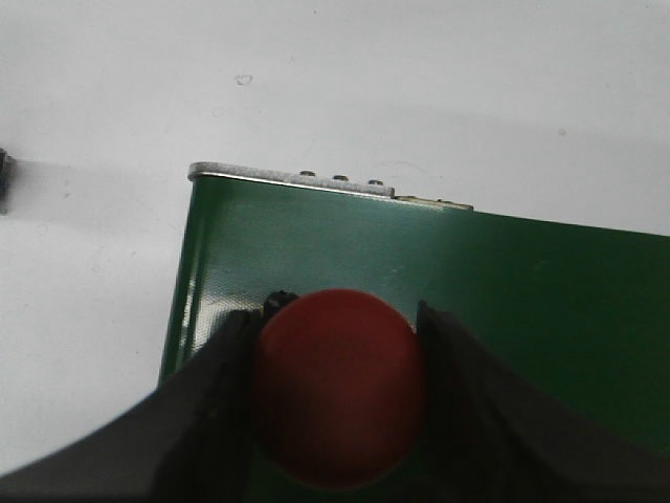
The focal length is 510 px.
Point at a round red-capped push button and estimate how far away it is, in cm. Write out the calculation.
Pixel: (338, 379)
Endpoints: (251, 389), (425, 389)
Size in pixels = 425 - 251 = 174 px
Actual size ~ 3.7 cm
Depth = focal length * actual size / size in pixels = 510 * 3.7 / 174 = 10.8 cm
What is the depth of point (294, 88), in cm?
28.4
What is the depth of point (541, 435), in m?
0.072
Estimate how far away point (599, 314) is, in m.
0.204
